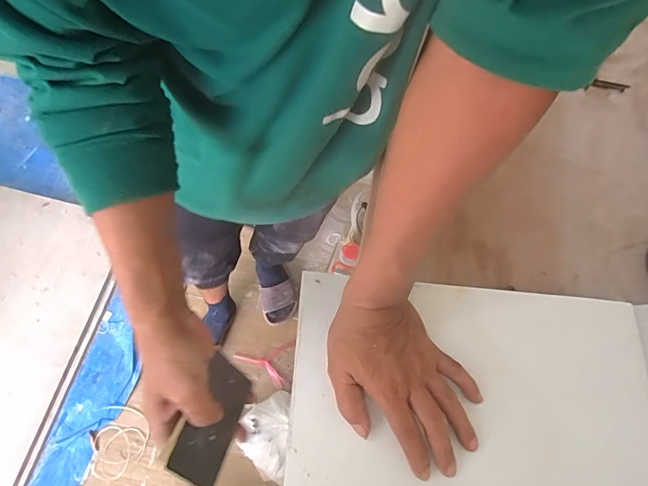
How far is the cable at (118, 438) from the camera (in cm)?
109.2
